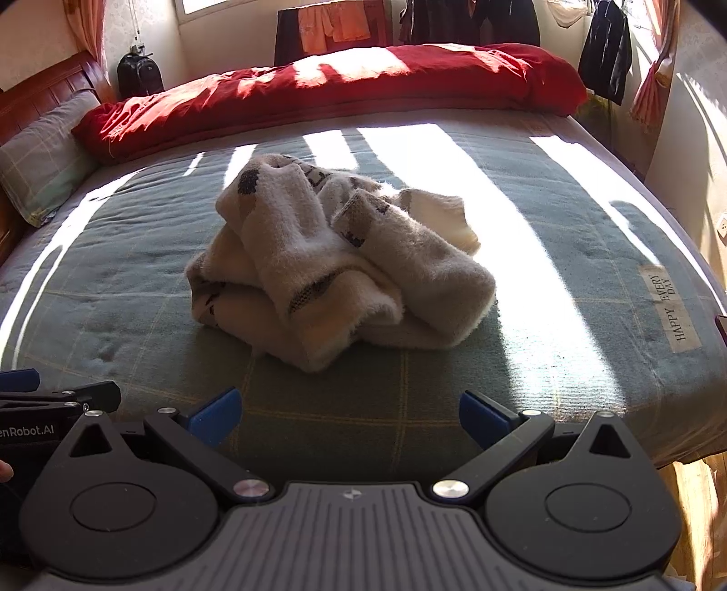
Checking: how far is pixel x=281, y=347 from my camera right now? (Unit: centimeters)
30.7cm
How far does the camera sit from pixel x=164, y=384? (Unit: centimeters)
33.2cm
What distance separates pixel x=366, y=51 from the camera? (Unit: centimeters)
91.6cm
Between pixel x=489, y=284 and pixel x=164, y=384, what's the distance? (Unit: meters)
0.352m
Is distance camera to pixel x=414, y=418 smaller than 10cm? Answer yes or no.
no
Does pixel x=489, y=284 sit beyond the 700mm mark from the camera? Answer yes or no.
no
